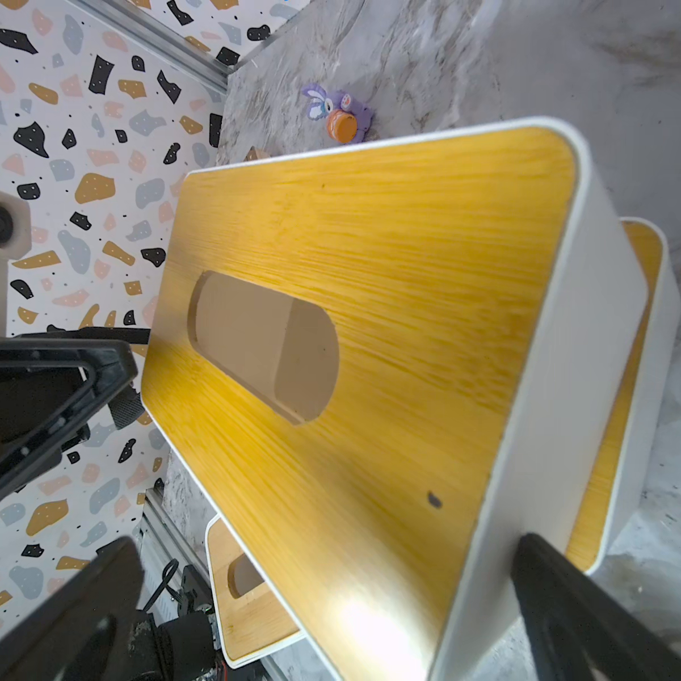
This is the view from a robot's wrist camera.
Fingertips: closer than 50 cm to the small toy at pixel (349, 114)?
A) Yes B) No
A) Yes
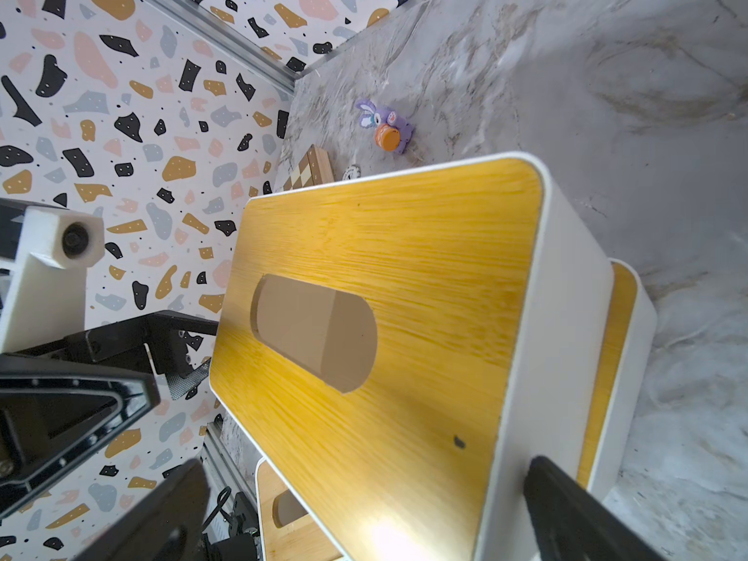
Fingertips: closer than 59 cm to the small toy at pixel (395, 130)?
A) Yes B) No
A) Yes
